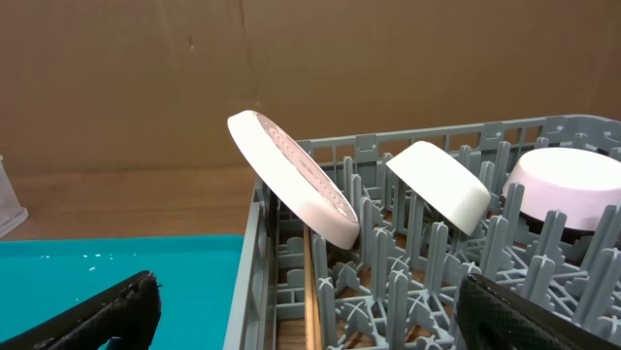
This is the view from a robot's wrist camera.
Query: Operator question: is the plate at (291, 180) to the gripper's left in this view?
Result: yep
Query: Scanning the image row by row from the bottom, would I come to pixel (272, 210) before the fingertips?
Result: Nope.
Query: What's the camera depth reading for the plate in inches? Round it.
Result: Somewhere near 10 inches.
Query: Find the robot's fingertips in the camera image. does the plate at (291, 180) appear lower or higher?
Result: The plate at (291, 180) is higher in the camera image.
